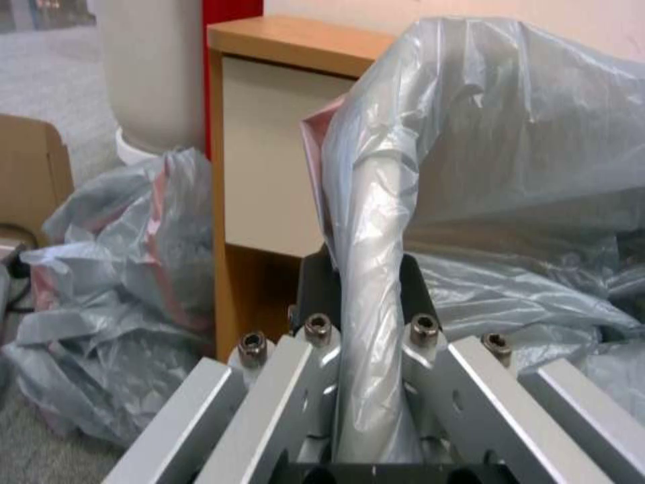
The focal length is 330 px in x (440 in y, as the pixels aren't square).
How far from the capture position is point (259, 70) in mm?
292

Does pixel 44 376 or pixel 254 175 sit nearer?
pixel 254 175

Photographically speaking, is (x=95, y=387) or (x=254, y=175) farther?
(x=95, y=387)

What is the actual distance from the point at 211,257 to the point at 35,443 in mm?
299

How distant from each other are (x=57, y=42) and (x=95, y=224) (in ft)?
7.248

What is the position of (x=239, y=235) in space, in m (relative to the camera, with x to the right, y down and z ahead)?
(-0.090, -0.007, 0.360)

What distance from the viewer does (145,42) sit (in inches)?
31.68

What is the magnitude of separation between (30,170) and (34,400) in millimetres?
430

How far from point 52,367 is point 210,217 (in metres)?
0.246

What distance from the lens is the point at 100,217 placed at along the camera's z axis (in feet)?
2.134

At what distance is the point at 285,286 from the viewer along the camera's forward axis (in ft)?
2.135

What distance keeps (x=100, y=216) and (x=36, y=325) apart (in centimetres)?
26.7

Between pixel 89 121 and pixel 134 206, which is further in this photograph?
pixel 89 121

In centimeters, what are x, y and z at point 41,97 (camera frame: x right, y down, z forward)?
(-120.2, -47.0, 139.4)

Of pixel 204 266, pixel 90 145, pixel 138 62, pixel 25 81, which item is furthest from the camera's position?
pixel 25 81

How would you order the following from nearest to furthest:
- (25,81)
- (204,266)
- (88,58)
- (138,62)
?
(204,266) < (138,62) < (25,81) < (88,58)

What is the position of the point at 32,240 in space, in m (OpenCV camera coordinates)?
(-0.615, -0.006, 0.692)

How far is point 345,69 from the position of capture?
0.273 m

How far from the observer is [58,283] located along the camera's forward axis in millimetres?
427

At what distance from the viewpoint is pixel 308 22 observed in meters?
0.514

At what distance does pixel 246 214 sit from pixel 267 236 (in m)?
0.029

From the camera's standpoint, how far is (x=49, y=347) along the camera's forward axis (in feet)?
1.400

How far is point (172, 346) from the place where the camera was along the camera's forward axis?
0.447m
